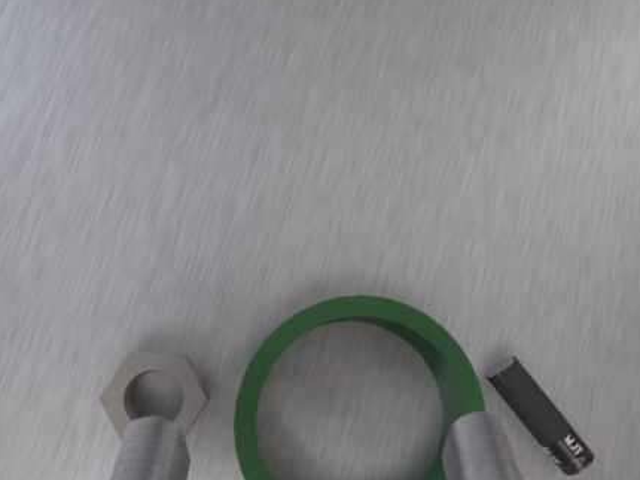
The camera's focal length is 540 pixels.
Q: What forward distance along the gripper's pointing direction separates the fingertips from the battery @ column 541, row 416? Use mm. Format: JSON
A: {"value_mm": 52}
Q: Camera view: the battery @ column 541, row 416 left or right of the gripper? Format: JSON
A: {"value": "right"}
Q: Determine the left-right offset of the nut @ column 125, row 388 from the fingertips. Use mm. Format: JSON Positive means right.
A: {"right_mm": -66}
Q: Along the direction of approach, how far does the surface at column 285, row 43 lie ahead of the tips? Use mm. Format: JSON
A: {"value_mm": 167}
Q: Which way is the surface at column 285, row 43 from the gripper, left or right? Format: JSON
A: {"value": "left"}
